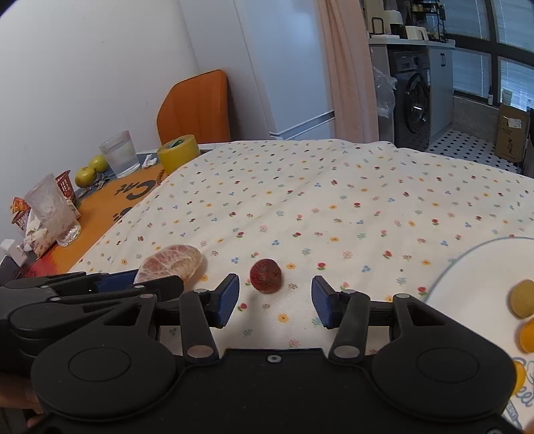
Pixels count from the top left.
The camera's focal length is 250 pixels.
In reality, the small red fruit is 1.0 inches wide.
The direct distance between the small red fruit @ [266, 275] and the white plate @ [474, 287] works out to 6.0 inches.
